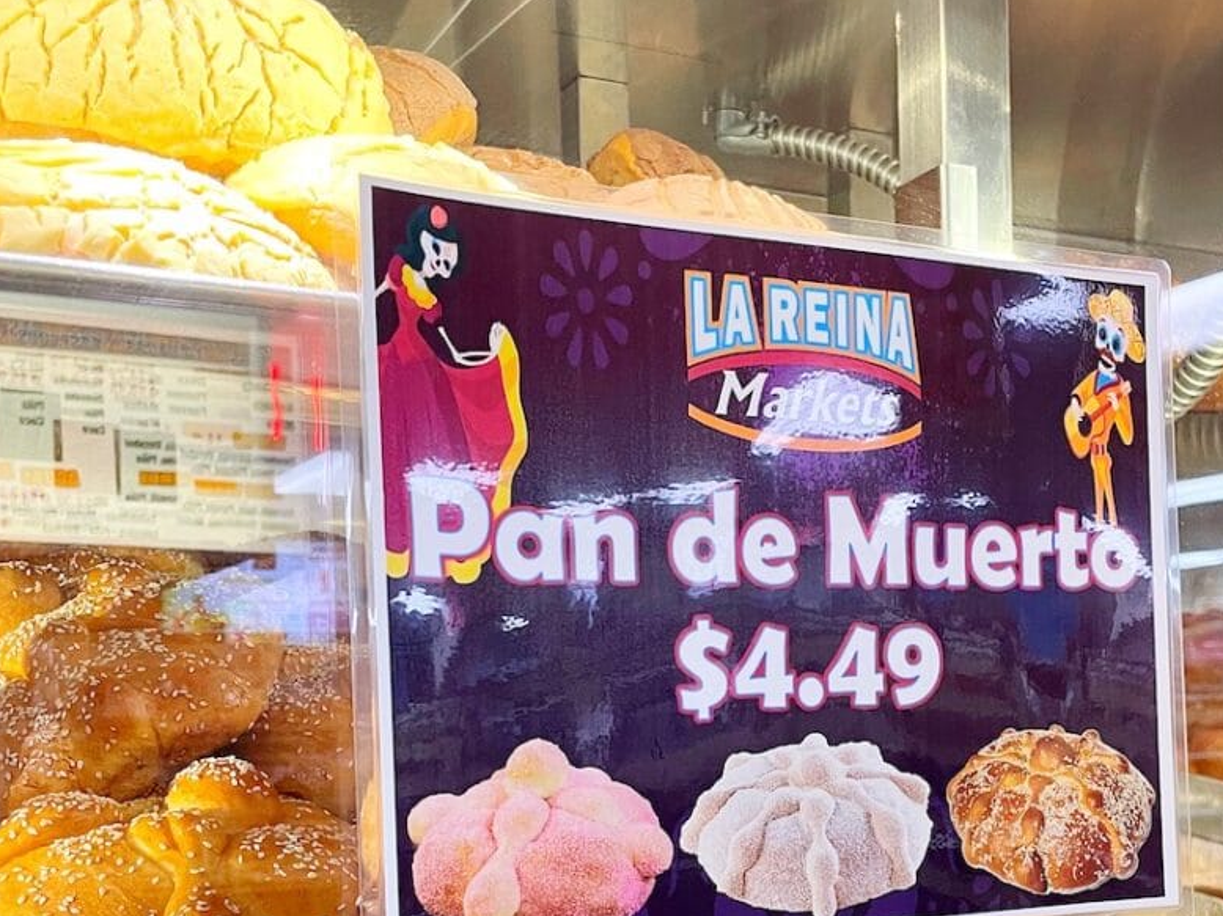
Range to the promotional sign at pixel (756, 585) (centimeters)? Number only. 83.0
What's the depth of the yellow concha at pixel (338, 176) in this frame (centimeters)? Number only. 81.0
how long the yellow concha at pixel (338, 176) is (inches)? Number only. 4.0
